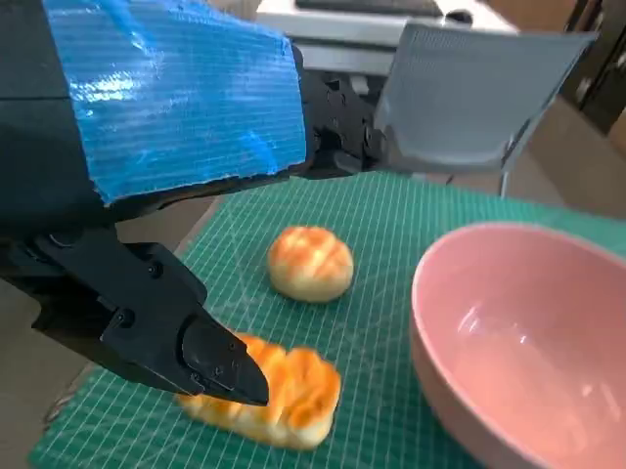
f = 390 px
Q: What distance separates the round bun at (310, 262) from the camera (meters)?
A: Estimated at 0.325m.
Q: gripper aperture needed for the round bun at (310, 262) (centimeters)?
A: 7.7cm
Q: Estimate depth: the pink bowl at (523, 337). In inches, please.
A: Approximately 12.6in.
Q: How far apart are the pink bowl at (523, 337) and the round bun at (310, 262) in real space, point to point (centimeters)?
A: The distance is about 19.0cm.
